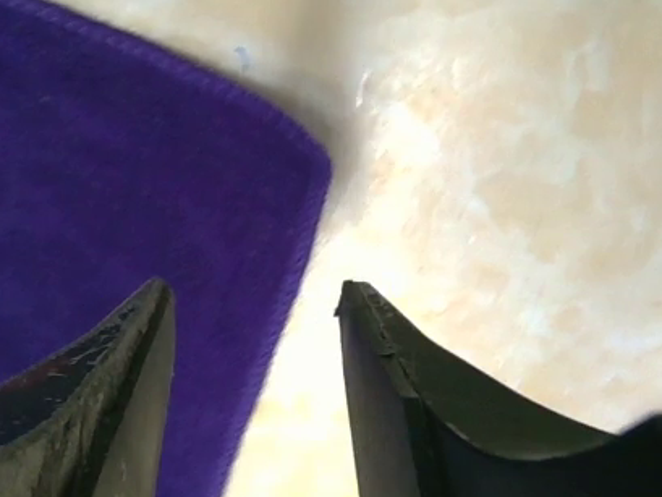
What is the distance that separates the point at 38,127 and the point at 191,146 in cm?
4.4

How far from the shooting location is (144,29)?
183mm

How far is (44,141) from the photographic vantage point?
0.630 ft

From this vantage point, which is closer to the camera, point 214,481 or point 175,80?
point 175,80

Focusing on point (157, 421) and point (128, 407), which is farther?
point (157, 421)

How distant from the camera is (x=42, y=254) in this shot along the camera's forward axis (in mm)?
205

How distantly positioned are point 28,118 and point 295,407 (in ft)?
0.398

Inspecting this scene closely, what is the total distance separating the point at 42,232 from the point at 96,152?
0.030 m

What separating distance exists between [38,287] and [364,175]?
104 millimetres

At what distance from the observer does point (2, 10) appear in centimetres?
17.8

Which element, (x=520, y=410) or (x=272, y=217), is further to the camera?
(x=272, y=217)

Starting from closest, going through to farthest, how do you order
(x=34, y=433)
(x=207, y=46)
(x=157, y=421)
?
(x=34, y=433) < (x=157, y=421) < (x=207, y=46)

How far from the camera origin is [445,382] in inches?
3.66

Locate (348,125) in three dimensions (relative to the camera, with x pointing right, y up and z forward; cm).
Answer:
(0.5, 3.5, 19.7)

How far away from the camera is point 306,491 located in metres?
0.244

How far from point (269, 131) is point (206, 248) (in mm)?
40

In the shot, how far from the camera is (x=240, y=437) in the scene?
0.233 meters

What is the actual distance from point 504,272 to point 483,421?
142 mm

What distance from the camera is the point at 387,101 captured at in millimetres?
195

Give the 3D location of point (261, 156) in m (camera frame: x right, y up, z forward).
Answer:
(-0.020, 0.026, 0.198)

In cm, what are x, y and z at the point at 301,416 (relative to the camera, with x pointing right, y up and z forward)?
(-1.0, -5.4, 23.2)

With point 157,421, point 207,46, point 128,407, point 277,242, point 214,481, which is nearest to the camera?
point 128,407

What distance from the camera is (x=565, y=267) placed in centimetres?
21.7
